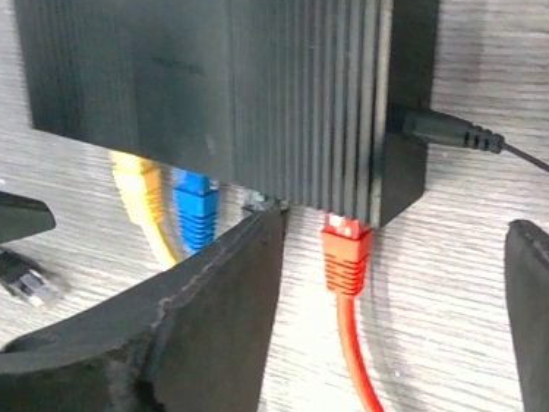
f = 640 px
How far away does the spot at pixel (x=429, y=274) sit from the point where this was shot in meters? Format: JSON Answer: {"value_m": 0.198}
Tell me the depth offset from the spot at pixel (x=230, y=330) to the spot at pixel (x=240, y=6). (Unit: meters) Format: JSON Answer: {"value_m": 0.057}
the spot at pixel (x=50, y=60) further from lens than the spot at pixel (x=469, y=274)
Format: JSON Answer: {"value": true}
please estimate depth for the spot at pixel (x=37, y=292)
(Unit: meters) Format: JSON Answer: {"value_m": 0.315}
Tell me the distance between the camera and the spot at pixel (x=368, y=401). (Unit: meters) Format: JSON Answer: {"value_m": 0.217}
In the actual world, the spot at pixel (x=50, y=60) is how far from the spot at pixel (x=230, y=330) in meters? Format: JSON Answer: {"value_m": 0.145}
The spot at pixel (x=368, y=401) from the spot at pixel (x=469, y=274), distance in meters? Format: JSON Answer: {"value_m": 0.059}
